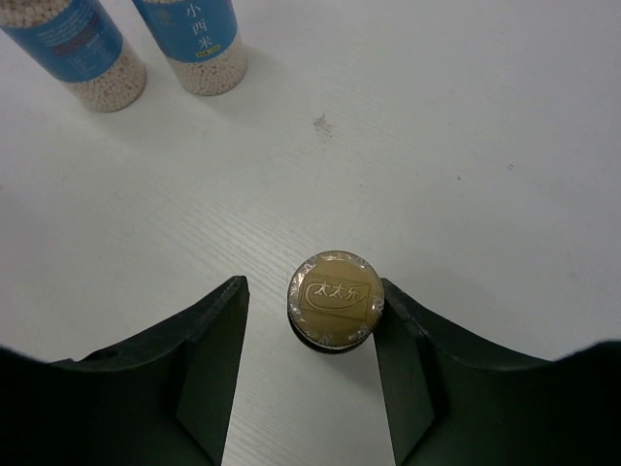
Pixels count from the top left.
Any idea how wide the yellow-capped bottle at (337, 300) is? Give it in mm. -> 27mm.
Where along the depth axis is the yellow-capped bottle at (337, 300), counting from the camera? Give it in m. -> 0.107m.
